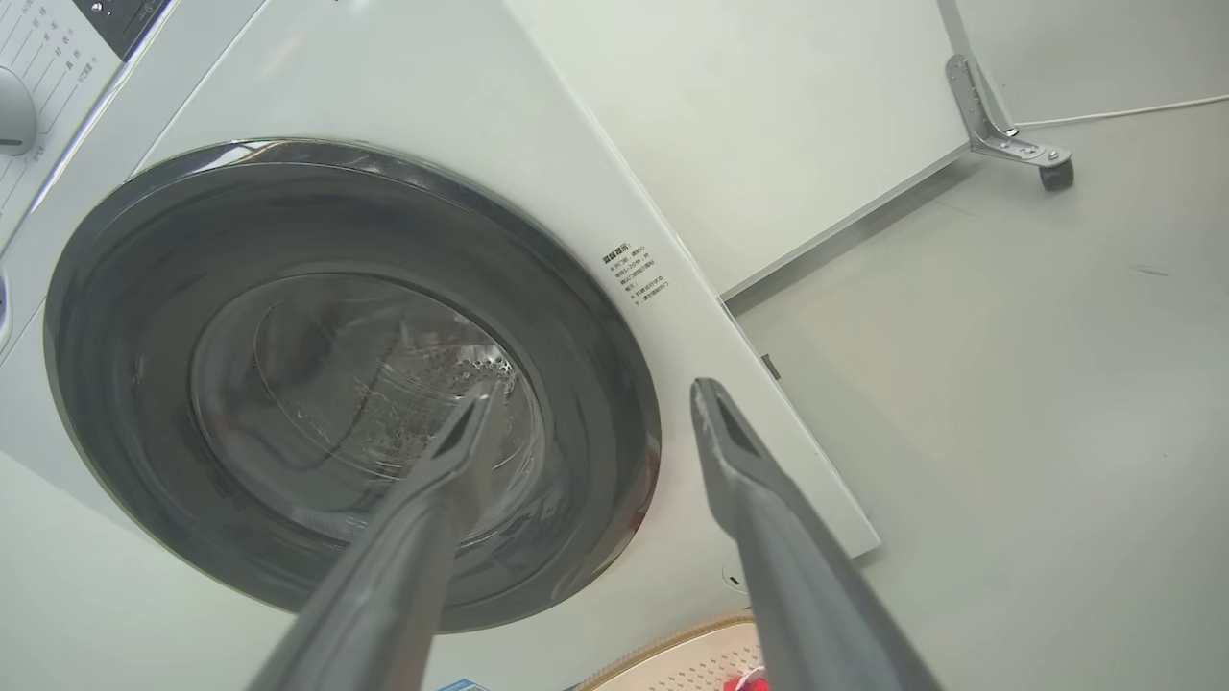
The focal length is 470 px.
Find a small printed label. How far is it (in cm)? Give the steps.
Location: (629, 262)
Endpoints: (619, 246), (654, 296)
Apparent size = sqrt((654 - 619)**2 + (296 - 246)**2) = 61 px
Real size ~ 4.8 cm
Depth = focal length * real size / apparent size = 470 * 4.8 / 61 = 37.0 cm
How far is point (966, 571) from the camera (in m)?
0.499
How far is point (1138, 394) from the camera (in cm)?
50.4
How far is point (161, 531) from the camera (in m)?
0.443
